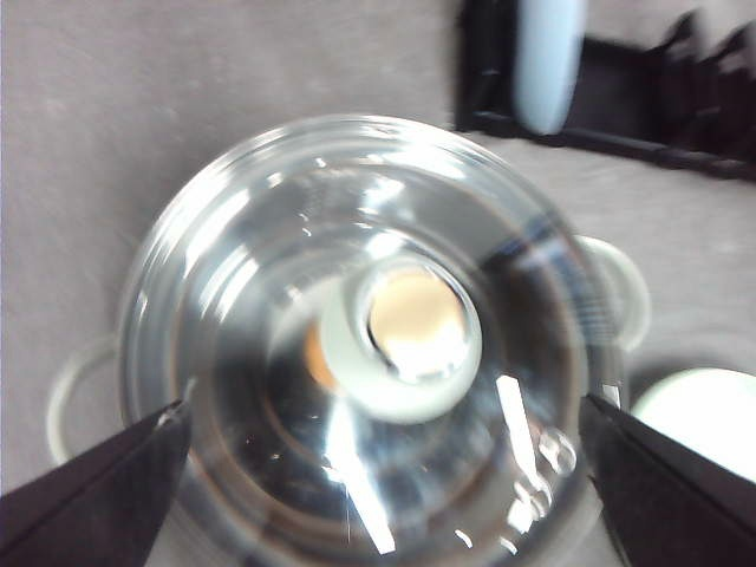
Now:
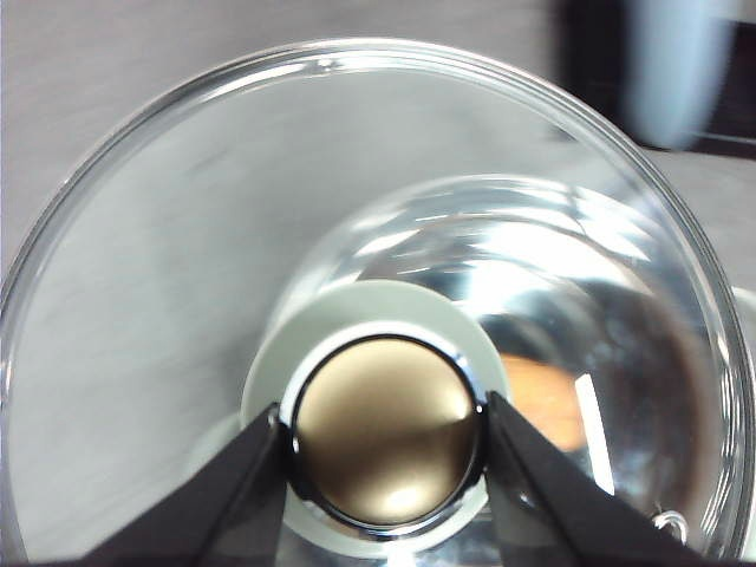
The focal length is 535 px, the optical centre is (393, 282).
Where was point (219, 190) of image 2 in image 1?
[117, 150]
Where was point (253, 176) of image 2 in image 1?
[154, 139]
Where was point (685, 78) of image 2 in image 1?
[553, 58]
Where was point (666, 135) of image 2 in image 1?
[542, 115]
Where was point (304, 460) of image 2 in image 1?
moved
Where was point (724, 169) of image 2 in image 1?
[600, 165]
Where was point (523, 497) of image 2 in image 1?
on the gripper
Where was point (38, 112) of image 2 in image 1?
out of view
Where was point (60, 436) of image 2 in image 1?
out of view
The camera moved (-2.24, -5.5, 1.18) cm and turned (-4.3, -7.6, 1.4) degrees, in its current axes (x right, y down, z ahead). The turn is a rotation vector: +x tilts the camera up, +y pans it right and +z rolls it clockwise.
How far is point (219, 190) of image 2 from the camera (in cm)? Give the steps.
In image 1: (117, 150)
Lens distortion: small
Corrected for the turn = (117, 150) rotated by (4.3, 7.6, -1.4) degrees = (194, 121)
Parallax in y = 121 - 190 = -69 px
Pixels from centre = 121 - 282 = -161 px
Depth = (focal length * move down - pixels from centre * move ahead) / parallax = (535 * (-5.5) - (-161) * 1.18) / (-69) = (-2942.5 - (-189.98)) / (-69) = -2752.52 / (-69) = 39.9 cm
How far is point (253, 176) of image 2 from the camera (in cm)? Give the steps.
In image 1: (154, 139)
Lens distortion: small
Corrected for the turn = (154, 139) rotated by (4.3, 7.6, -1.4) degrees = (227, 108)
Parallax in y = 108 - 176 = -68 px
Pixels from centre = 108 - 282 = -174 px
Depth = (focal length * move down - pixels from centre * move ahead) / parallax = (535 * (-5.5) - (-174) * 1.18) / (-68) = (-2942.5 - (-205.32)) / (-68) = -2737.18 / (-68) = 40.3 cm
